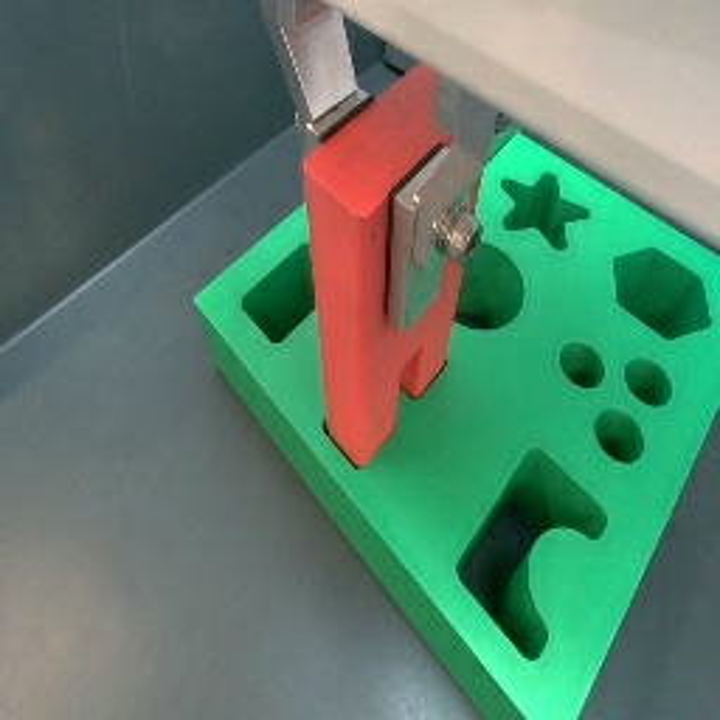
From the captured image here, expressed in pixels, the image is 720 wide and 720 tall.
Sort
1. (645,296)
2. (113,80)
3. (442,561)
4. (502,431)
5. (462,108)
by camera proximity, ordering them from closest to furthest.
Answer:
(462,108)
(442,561)
(502,431)
(645,296)
(113,80)

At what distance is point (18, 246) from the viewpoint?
286 millimetres

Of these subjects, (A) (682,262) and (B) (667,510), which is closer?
(B) (667,510)

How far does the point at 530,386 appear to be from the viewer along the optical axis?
0.215 meters

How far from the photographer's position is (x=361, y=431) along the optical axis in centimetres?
18.0

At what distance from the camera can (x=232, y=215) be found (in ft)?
1.153

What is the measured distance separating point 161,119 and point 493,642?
332mm

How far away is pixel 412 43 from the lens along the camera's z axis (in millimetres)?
85

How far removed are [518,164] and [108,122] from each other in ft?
0.924

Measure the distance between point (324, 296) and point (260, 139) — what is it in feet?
0.933

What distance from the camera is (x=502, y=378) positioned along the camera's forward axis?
0.218 meters

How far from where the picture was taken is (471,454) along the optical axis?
0.657 feet

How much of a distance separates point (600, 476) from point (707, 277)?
127 mm

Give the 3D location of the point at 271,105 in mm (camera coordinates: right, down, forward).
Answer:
(-70, -167, 382)

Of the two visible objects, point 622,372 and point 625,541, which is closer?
point 625,541

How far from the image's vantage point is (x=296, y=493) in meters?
0.246

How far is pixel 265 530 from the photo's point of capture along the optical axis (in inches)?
9.33

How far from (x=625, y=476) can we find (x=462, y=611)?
0.292ft

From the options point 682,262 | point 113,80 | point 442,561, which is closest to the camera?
point 442,561

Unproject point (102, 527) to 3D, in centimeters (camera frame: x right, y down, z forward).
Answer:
(-13.7, 6.9, 23.9)

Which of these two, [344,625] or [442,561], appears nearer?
[442,561]

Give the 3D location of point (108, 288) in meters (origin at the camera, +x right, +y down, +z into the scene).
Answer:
(-0.178, -0.039, 0.319)

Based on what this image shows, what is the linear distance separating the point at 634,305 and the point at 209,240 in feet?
0.985
